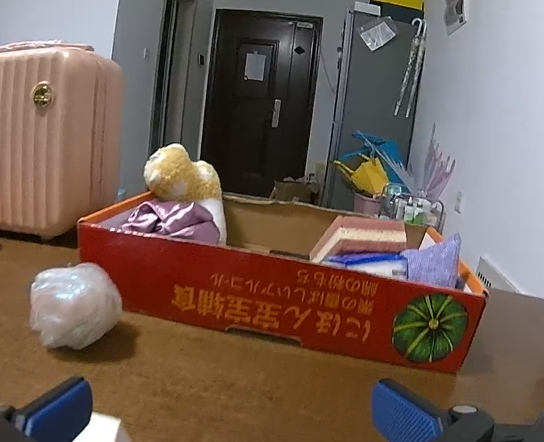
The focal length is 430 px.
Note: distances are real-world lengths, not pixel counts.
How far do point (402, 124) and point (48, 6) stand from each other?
2.562m

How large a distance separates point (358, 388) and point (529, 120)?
1.220 metres

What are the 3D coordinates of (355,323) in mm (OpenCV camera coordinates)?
(62, 74, 308)

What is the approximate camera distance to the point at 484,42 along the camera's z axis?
5.104ft

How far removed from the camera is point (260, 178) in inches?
190.16

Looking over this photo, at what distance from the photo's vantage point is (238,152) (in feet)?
15.669

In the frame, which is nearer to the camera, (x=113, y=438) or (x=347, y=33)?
(x=113, y=438)

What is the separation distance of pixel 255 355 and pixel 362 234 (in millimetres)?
156

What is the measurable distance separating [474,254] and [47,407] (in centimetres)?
159.6

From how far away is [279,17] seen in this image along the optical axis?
4382 millimetres

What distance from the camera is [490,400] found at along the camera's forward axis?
276 millimetres

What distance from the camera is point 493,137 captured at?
56.27 inches

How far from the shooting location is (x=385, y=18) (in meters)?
2.691

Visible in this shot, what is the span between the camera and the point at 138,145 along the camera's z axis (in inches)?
126.37

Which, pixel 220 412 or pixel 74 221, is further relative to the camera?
pixel 74 221

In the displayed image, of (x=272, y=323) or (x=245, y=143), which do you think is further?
(x=245, y=143)

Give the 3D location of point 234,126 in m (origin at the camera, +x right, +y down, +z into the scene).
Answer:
(-0.403, -1.052, 4.709)

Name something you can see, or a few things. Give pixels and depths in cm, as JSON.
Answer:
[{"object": "yellow plush toy", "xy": [182, 172], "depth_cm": 45.1}, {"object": "shimmery white puff ball", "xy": [73, 306], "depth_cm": 24.5}, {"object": "purple satin cloth", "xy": [169, 219], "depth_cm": 33.9}, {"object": "lilac cloth", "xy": [435, 259], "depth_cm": 33.4}, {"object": "orange cardboard box", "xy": [291, 303], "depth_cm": 31.1}, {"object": "layered sponge", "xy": [366, 233], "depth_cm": 39.3}]
